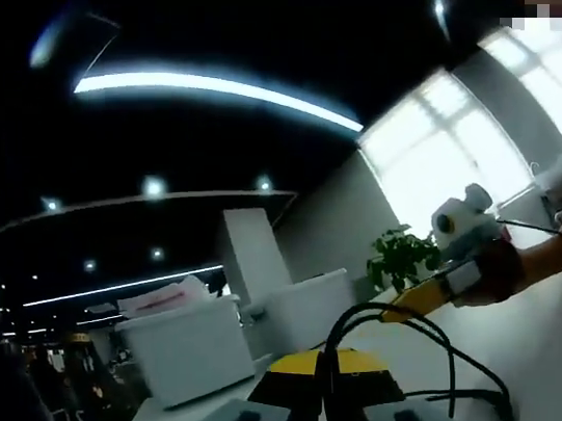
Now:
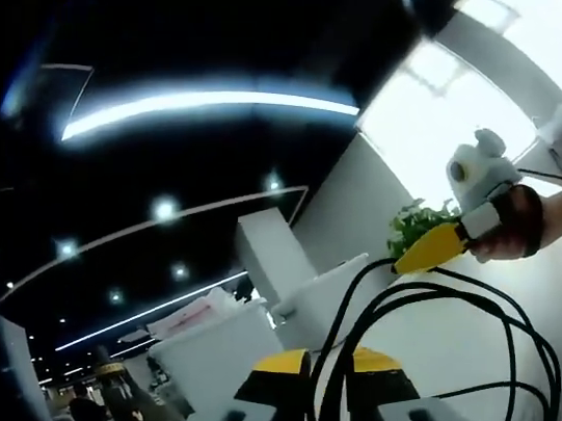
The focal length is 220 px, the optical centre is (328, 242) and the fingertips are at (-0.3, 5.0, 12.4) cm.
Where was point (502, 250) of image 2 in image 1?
[478, 299]
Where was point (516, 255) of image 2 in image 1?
[490, 301]
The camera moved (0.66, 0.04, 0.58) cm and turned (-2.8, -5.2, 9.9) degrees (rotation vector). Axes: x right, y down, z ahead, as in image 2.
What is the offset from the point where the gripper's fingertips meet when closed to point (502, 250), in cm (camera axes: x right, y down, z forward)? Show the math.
In image 1: (478, 299)
Lens distortion: too large to triangulate
Depth ≈ 15.9 cm
Right of the camera ≈ 16.4 cm
Down from the camera ≈ 0.7 cm
Offset = (right, down, depth) - fingertips = (16.4, 0.7, 15.9) - (-0.3, 5.0, 12.4) = (16.7, -4.3, 3.5) cm
Would closing now pinch that exact spot? no
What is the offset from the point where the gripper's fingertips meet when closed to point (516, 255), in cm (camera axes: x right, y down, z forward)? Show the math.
In image 1: (490, 301)
Lens distortion: too large to triangulate
Depth ≈ 16.0 cm
Right of the camera ≈ 19.0 cm
Down from the camera ≈ 1.2 cm
Offset = (right, down, depth) - fingertips = (19.0, 1.2, 16.0) - (-0.3, 5.0, 12.4) = (19.3, -3.8, 3.6) cm
Would closing now pinch that exact spot? no
